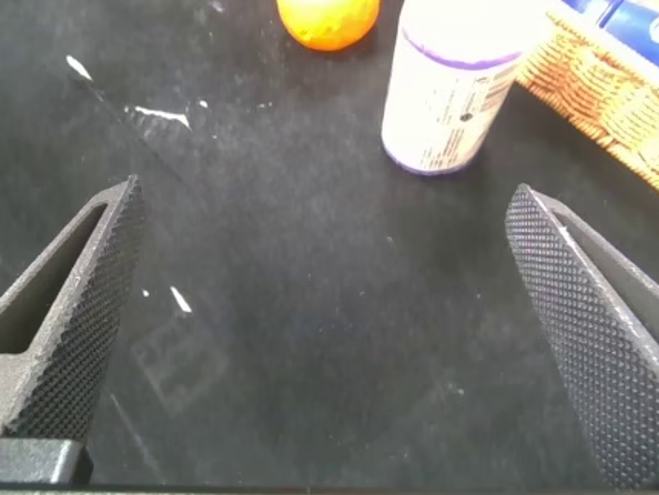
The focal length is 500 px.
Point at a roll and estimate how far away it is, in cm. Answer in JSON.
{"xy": [453, 68], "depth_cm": 22.9}
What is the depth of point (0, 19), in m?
0.417
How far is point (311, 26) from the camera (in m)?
0.333
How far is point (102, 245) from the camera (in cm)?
10.1
